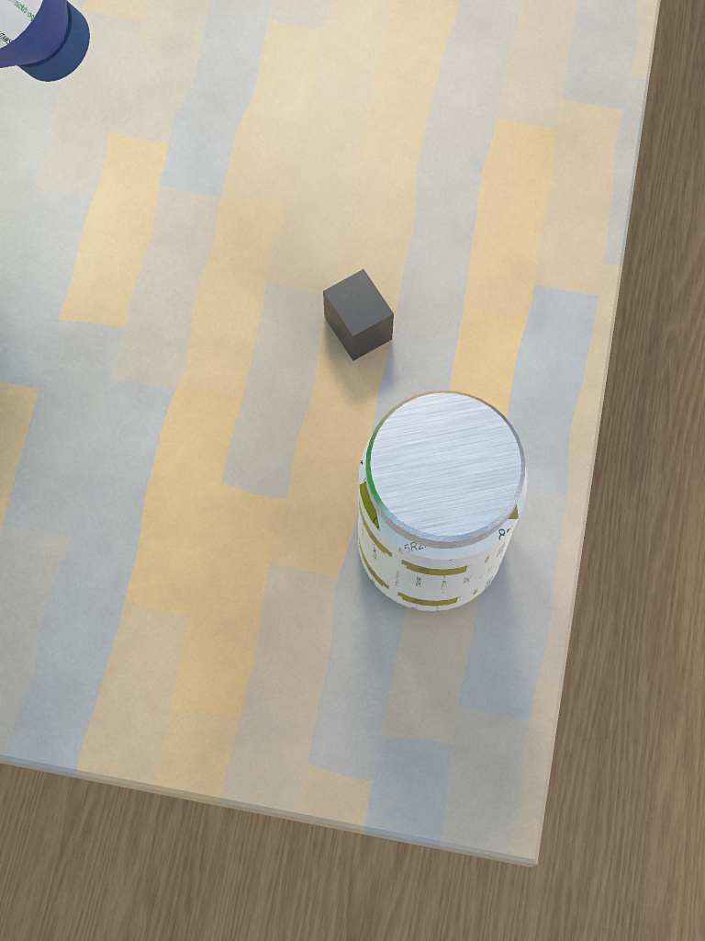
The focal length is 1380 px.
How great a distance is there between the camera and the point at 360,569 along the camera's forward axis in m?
0.698

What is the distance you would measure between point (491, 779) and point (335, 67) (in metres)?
0.407

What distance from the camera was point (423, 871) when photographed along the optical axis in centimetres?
125.8

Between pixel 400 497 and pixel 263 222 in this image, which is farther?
pixel 263 222

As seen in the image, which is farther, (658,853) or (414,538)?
(658,853)

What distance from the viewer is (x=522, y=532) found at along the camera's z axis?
0.704 metres

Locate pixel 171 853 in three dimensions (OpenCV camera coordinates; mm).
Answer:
(-166, 349, 1264)

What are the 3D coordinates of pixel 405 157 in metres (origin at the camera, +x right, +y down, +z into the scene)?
(0.029, -0.175, 0.773)

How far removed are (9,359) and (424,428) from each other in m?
0.261

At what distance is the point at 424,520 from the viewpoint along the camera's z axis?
57.6cm

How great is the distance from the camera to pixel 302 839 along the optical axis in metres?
1.267

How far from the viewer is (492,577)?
2.228ft

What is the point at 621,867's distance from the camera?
125.9 cm

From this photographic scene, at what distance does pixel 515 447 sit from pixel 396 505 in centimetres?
5.7

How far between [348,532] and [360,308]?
11.5 centimetres

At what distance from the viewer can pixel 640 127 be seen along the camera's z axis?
30.70 inches

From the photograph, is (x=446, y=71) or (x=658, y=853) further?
(x=658, y=853)
